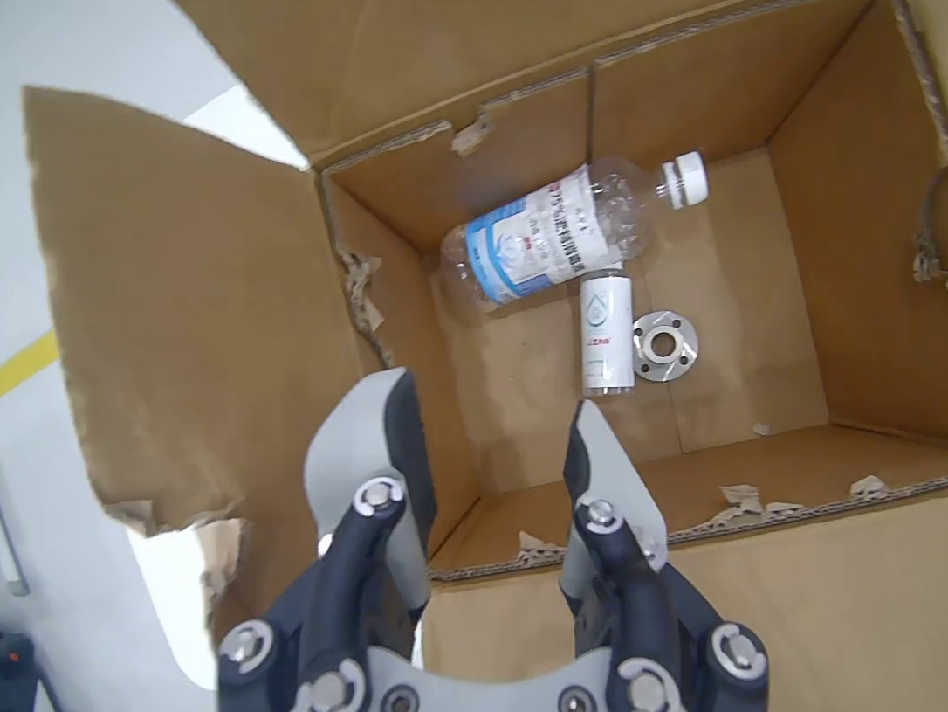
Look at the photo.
Q: Which way should the metal flange slide to reach the farther side edge of the photo, right or left?
A: Left.
Q: If the robot grabbed at the view's centre and missed the open cardboard box seen at <866, 252>, which way should the next attempt move, left or right?
A: Right.
